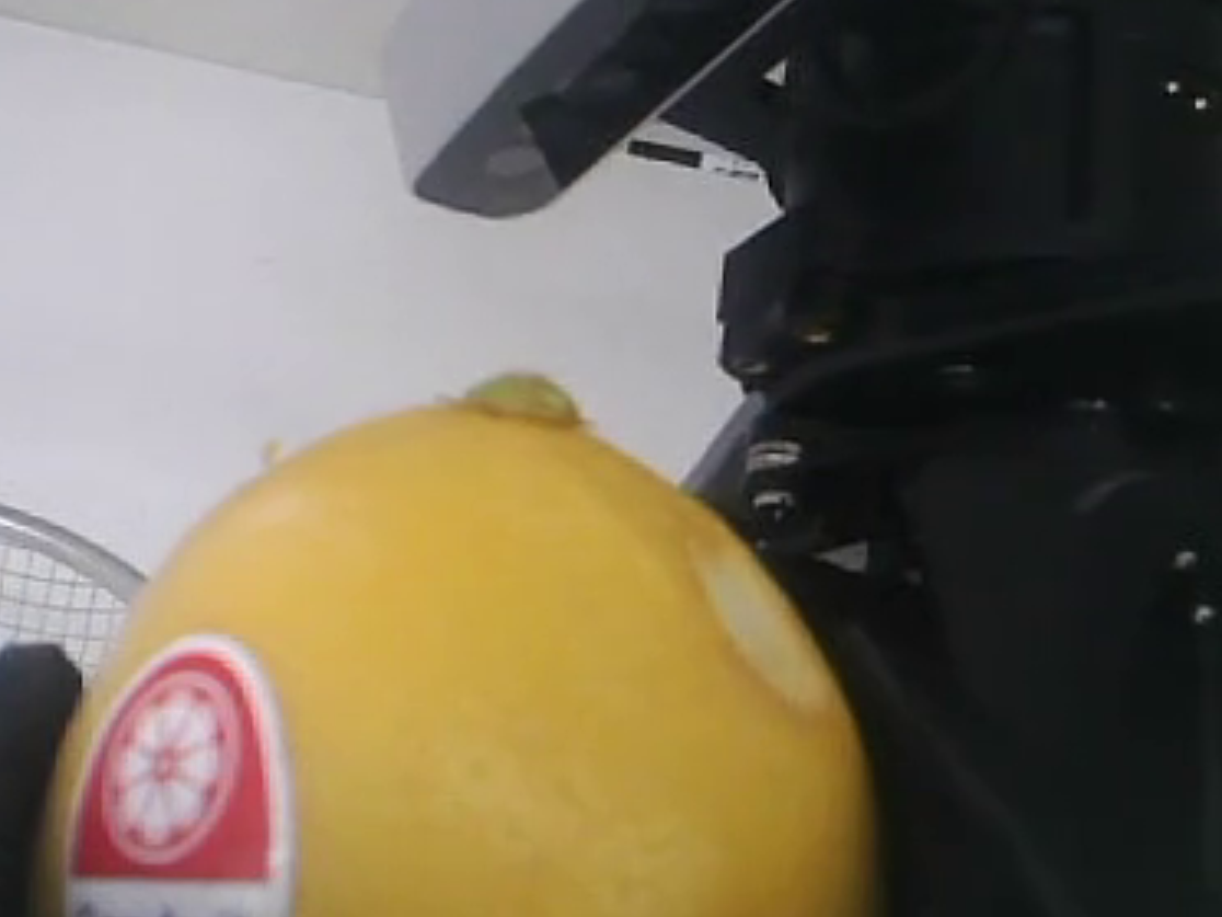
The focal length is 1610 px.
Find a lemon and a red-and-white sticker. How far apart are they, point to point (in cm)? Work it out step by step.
Lemon: pixel (507, 760), depth ≈ 8.4 cm
Red-and-white sticker: pixel (182, 872), depth ≈ 8.4 cm
Offset in the image plane ≈ 1.8 cm
Depth offset = 8.4 - 8.4 = 0.0 cm
Total distance = √(offset in the image plane² + depth offset²) = √(1.8² + 0.0²) = 1.8 cm
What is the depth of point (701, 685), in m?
0.090
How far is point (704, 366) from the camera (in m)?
0.595
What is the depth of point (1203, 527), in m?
0.150
